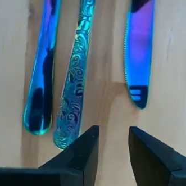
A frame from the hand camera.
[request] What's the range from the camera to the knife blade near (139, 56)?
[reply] ~13.3 cm
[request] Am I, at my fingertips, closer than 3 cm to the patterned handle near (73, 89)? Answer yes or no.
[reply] no
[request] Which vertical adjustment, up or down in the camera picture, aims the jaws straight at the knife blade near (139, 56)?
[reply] up
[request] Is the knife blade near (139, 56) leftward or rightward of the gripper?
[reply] right
